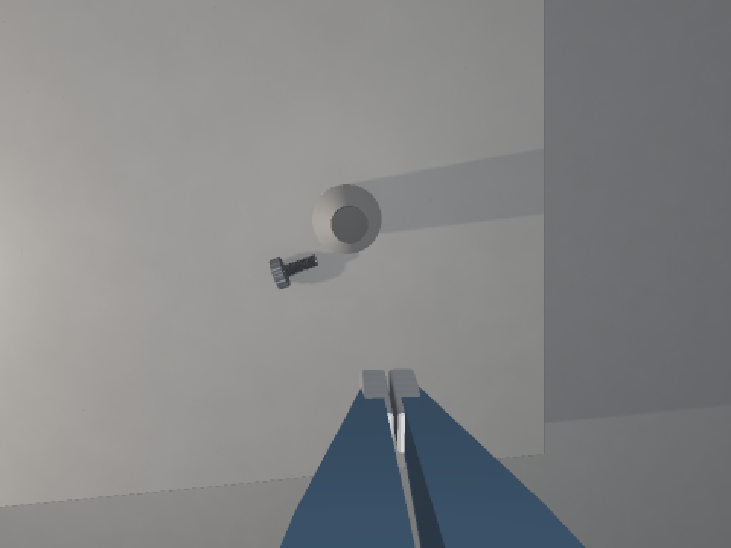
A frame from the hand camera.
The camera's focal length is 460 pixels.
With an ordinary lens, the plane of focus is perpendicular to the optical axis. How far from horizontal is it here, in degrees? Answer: 12 degrees.
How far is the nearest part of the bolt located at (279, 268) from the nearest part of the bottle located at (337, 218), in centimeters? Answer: 2.9 cm.
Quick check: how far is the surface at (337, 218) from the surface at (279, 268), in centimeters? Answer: 19.1 cm.
